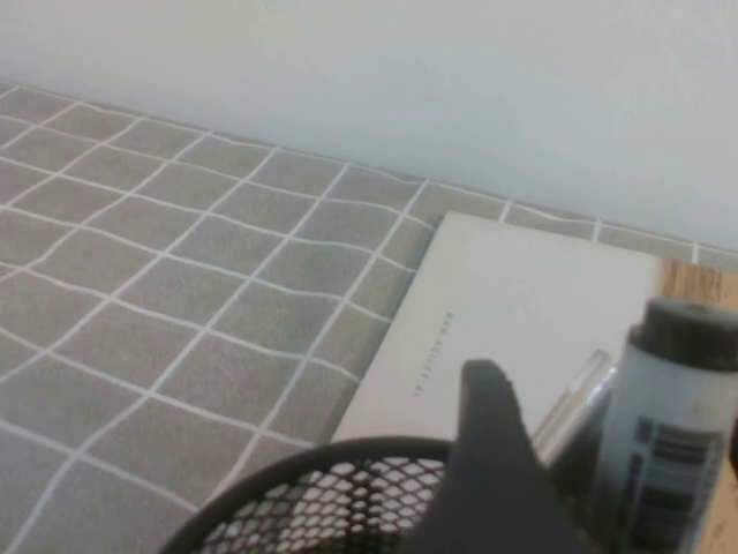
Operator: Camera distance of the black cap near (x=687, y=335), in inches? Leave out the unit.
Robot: 3.7
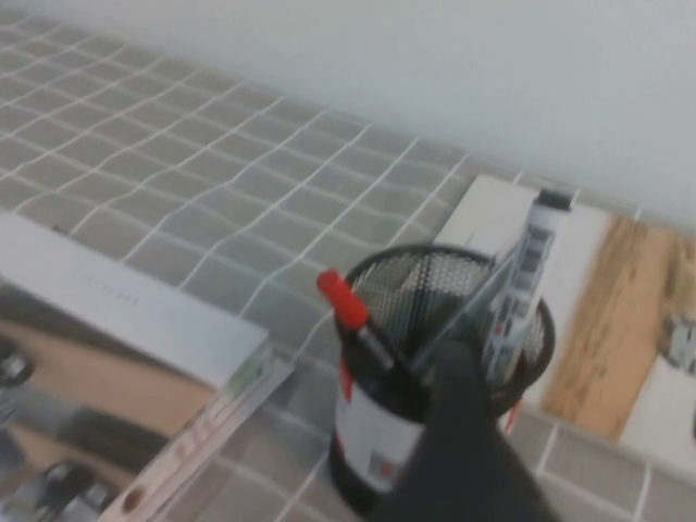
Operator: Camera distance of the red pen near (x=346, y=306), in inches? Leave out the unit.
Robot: 9.9
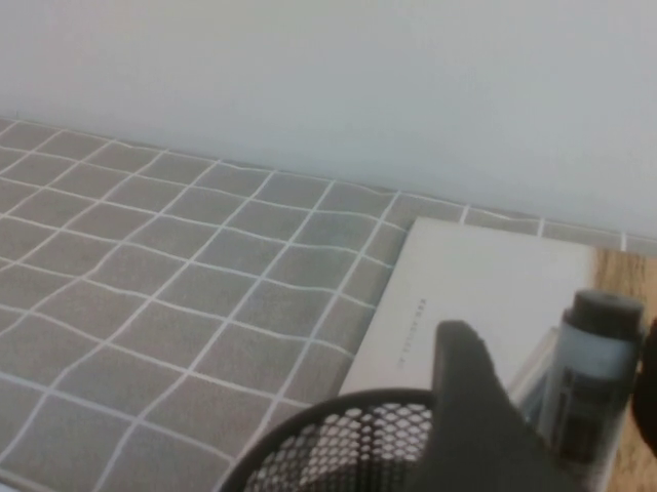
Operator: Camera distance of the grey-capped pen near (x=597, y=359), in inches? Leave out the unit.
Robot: 4.7
